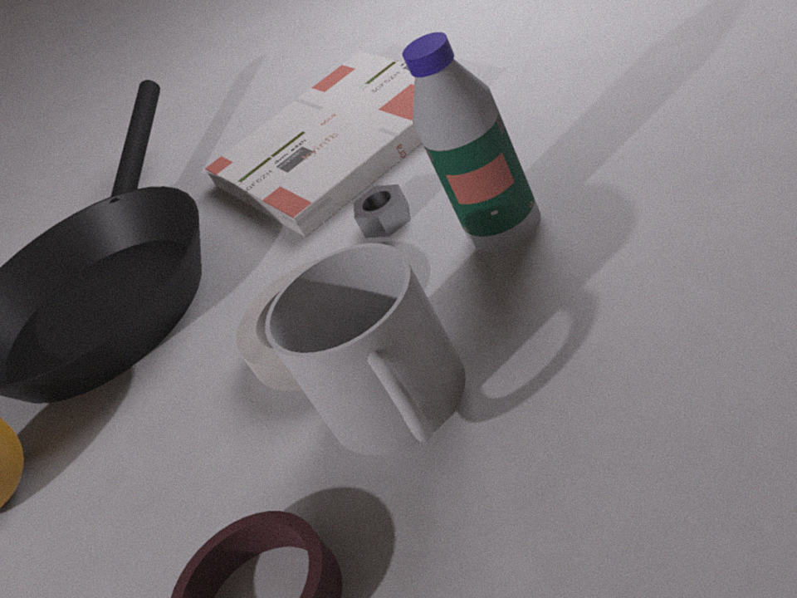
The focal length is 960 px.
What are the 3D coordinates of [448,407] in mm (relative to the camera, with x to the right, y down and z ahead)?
(29, 64, 560)

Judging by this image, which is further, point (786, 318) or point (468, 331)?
point (468, 331)

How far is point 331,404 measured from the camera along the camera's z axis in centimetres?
54.0

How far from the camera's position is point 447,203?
729mm

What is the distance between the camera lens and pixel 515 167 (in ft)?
2.08

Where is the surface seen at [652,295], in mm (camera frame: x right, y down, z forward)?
(151, -2, 567)

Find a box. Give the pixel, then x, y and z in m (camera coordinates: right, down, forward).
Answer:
(325, 144), at (-0.064, -0.135, 0.835)

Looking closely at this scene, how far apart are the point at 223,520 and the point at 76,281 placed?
0.39 m

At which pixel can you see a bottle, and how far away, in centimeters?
(469, 148), 60.5 centimeters

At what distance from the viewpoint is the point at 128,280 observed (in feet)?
2.75

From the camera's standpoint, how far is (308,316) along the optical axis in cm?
58.8

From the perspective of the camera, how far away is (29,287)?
2.865 ft

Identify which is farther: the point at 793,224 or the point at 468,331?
the point at 468,331

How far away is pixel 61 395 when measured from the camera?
0.74 metres

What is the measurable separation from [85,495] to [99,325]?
19.2 centimetres

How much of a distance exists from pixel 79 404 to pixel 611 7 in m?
0.56

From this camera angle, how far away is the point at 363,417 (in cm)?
54.2

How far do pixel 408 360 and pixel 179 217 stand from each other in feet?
1.26
